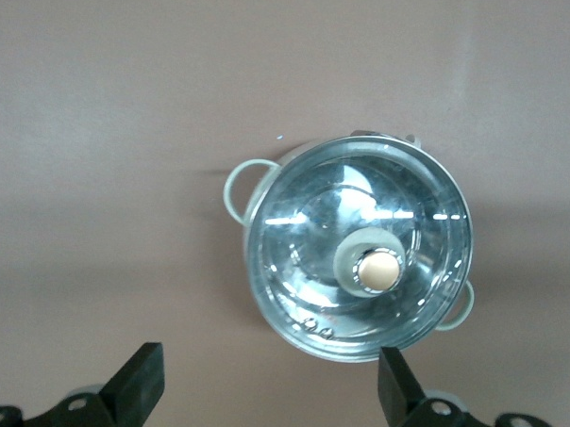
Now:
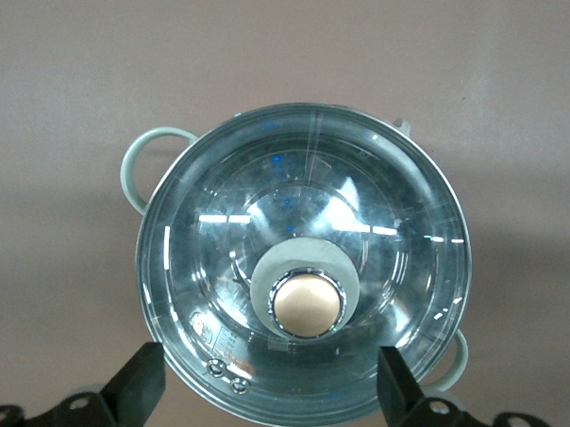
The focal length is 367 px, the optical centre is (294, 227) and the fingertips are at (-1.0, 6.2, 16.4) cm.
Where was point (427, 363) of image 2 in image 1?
[449, 304]
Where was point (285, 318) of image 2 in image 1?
[367, 281]
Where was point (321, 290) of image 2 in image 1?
[387, 261]
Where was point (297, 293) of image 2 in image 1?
[373, 264]
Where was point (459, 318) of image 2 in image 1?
[467, 270]
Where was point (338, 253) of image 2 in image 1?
[389, 235]
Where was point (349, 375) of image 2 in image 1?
[402, 313]
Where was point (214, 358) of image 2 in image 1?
[306, 317]
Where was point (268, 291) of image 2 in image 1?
[350, 266]
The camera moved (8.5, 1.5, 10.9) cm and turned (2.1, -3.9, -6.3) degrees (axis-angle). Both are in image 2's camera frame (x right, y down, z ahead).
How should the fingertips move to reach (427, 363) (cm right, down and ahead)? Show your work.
Same point in image 1: (449, 304)
Lens distortion: small
Corrected for the turn = (449, 304) rotated by (-2.1, 3.9, 6.3) degrees = (470, 339)
Parallax in x = 470 - 427 = 43 px
Pixels from centre = 470 - 294 = 176 px
Depth = (focal length * move right - pixels from centre * move ahead) / parallax = (367 * 8.5 - 176 * 10.9) / 43 = (3119.5 - 1918.4) / 43 = 1201.1 / 43 = 27.9 cm
Right of the camera = (x - centre x) * depth / focal length = (427 - 294) * 27.9 / 367 = 10.1 cm
Down from the camera = (y - centre y) * depth / focal length = (363 - 227) * 27.9 / 367 = 10.3 cm
From the fingertips = (right, down, depth) - fingertips = (10.1, 10.3, 27.9) - (-1.0, 6.2, 16.4) = (11.1, 4.1, 11.5) cm
Between the fingers? no
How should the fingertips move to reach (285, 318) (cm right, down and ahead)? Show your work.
Same point in image 1: (367, 281)
Lens distortion: small
Corrected for the turn = (367, 281) rotated by (-2.1, 3.9, 6.3) degrees = (387, 305)
Parallax in x = 387 - 285 = 102 px
Pixels from centre = 387 - 294 = 93 px
Depth = (focal length * move right - pixels from centre * move ahead) / parallax = (367 * 8.5 - 93 * 10.9) / 102 = (3119.5 - 1013.7) / 102 = 2105.8 / 102 = 20.6 cm
Right of the camera = (x - centre x) * depth / focal length = (285 - 294) * 20.6 / 367 = -0.5 cm
Down from the camera = (y - centre y) * depth / focal length = (318 - 227) * 20.6 / 367 = 5.1 cm
From the fingertips = (right, down, depth) - fingertips = (-0.5, 5.1, 20.6) - (-1.0, 6.2, 16.4) = (0.5, -1.1, 4.2) cm
Between the fingers? no
